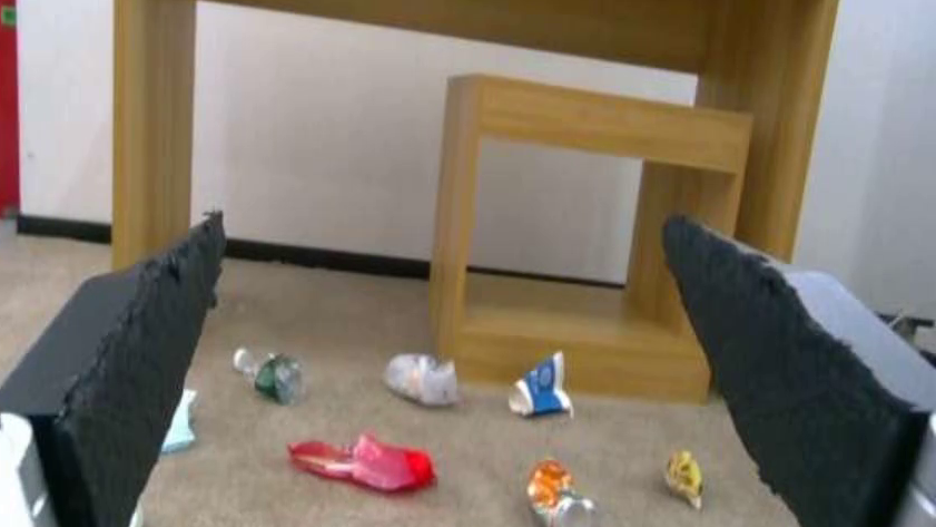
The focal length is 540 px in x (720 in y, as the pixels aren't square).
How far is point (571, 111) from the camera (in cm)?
105.8
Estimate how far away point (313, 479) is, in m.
0.781
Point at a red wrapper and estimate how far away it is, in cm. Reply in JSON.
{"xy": [381, 467], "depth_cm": 77.6}
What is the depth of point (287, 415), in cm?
92.5
